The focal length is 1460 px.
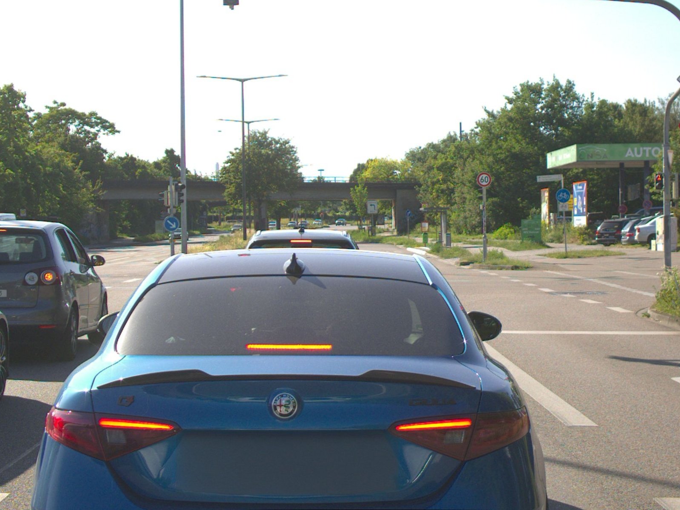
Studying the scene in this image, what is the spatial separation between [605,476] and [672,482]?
427mm

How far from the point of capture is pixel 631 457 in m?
9.82

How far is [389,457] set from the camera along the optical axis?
4.66 meters

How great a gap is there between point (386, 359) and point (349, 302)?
1.43 feet

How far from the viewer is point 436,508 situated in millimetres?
4618

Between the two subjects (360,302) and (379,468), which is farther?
(360,302)

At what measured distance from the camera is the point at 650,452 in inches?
394

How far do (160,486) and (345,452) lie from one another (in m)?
0.59

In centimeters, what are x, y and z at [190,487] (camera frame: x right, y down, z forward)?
(-47, 73, 463)

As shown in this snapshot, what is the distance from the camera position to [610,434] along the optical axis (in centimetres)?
1088

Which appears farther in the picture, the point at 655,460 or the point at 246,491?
the point at 655,460

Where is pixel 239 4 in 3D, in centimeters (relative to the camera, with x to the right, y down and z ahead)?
(-168, -416, 2441)

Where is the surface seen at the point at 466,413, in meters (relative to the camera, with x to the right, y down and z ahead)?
(0.41, 0.51, 4.67)

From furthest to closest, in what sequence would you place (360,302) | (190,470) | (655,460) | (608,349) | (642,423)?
1. (608,349)
2. (642,423)
3. (655,460)
4. (360,302)
5. (190,470)

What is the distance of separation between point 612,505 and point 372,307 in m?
3.47

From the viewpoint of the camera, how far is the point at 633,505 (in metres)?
8.09

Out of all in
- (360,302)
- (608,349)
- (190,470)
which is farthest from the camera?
(608,349)

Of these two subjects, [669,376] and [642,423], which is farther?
[669,376]

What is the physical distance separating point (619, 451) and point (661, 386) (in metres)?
4.50

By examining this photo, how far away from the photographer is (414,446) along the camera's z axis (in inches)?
180

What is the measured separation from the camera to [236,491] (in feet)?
15.1

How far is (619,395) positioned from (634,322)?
10010 millimetres

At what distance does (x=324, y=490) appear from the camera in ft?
15.0
